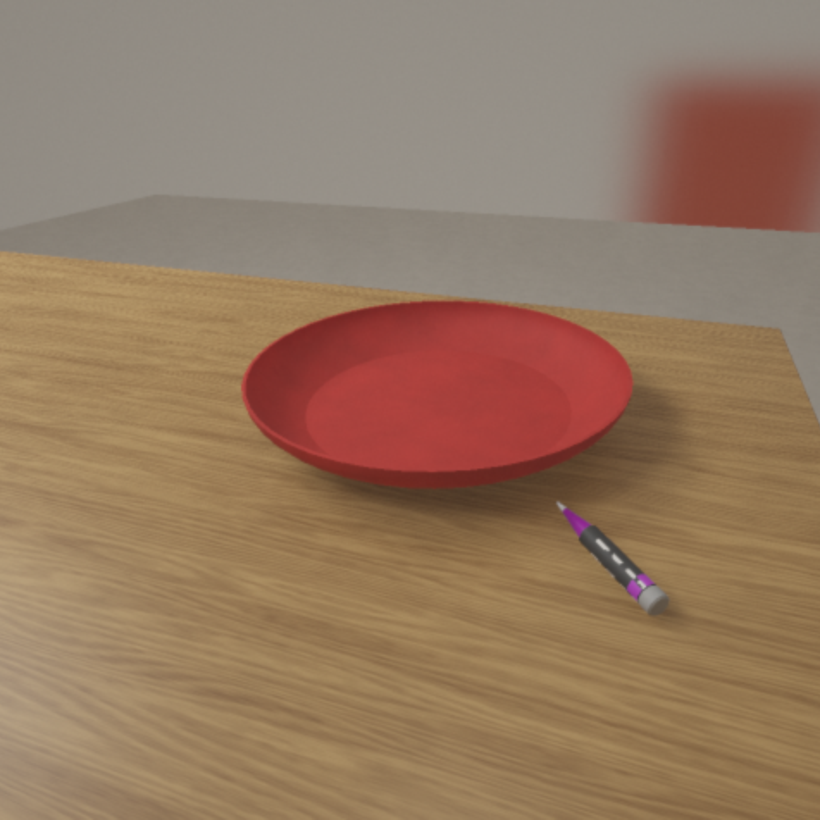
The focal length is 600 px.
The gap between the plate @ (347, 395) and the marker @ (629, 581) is 20 mm.
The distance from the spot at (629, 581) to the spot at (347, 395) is 266 mm.
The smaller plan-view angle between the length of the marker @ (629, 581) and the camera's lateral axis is 69°.
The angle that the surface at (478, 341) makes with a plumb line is 61°.
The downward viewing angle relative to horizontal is 29°.
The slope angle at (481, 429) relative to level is 0°.
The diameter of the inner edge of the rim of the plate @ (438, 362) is 275 mm.
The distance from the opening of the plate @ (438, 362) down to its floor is 34 mm.
